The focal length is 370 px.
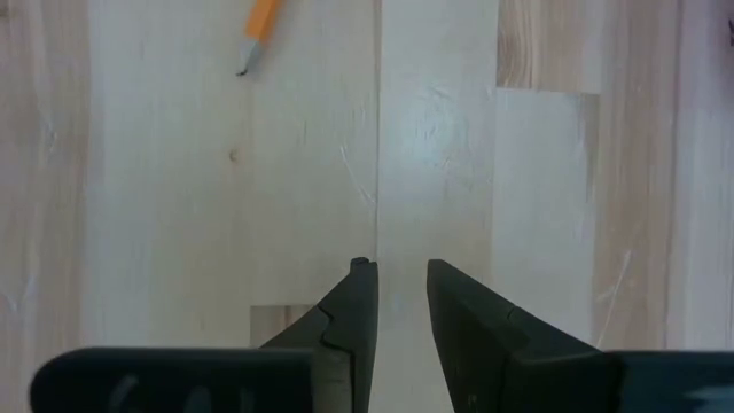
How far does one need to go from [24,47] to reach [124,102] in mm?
32

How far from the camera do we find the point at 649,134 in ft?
0.486

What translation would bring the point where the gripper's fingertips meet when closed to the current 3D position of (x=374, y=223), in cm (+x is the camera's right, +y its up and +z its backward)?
(-0.9, 1.3, -2.4)

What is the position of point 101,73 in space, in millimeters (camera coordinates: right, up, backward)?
(-85, 43, -118)

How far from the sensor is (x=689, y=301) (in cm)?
15.4

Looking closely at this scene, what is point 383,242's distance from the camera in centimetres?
13.3

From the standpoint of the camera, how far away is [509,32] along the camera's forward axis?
0.138 metres

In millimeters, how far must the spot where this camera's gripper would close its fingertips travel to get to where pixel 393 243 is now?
26

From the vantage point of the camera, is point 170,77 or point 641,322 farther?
point 641,322

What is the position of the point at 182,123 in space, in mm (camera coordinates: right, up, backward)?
(-61, 28, -122)

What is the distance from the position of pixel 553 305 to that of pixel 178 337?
13.7 centimetres

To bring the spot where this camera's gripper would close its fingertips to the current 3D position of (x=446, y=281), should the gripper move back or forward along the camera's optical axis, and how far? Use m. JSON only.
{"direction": "back", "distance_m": 0.021}

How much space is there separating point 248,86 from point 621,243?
0.153 meters

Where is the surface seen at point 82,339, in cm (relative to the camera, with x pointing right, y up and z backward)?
(-9.3, -4.2, -12.0)

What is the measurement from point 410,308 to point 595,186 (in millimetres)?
87

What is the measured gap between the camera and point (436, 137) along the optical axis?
135 mm

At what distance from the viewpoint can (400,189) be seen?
134mm

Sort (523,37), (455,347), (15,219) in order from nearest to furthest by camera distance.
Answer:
(455,347), (15,219), (523,37)

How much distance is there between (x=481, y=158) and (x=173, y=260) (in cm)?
11.3

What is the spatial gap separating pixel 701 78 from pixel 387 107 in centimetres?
13.1

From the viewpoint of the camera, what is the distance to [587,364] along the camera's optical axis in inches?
1.61

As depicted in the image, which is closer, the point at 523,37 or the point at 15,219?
the point at 15,219

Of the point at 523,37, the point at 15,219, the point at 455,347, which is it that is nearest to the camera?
the point at 455,347

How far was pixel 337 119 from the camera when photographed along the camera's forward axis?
0.129 meters

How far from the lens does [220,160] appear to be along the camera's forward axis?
0.407ft

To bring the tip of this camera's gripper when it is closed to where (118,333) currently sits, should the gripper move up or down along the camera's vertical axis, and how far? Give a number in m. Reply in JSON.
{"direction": "down", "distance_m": 0.022}

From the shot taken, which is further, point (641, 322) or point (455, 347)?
point (641, 322)
